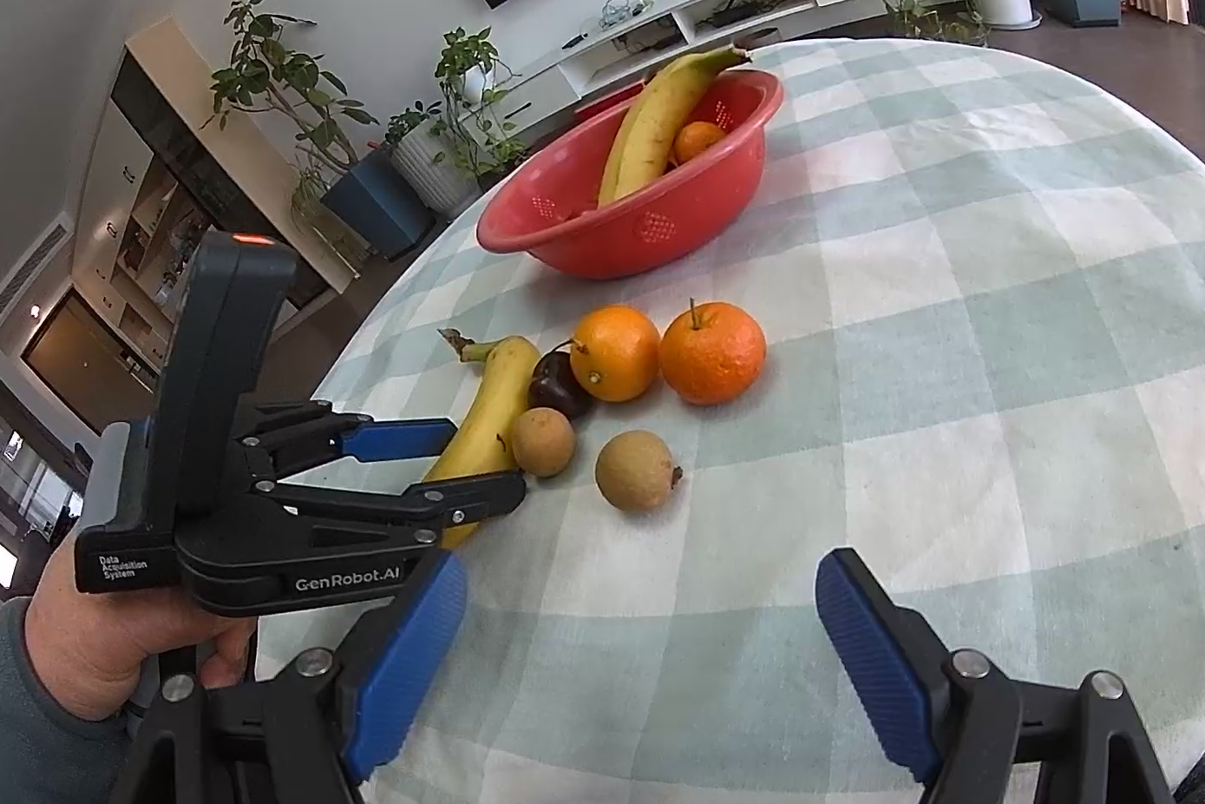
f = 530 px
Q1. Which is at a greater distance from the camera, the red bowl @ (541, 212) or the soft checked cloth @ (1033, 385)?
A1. the red bowl

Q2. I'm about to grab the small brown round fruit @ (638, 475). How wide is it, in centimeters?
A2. about 2.8 cm

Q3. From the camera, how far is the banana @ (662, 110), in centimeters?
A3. about 29.2 cm

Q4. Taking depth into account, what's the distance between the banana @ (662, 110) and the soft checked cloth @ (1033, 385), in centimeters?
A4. about 26.2 cm

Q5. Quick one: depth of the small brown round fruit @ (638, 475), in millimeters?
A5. about 175 mm

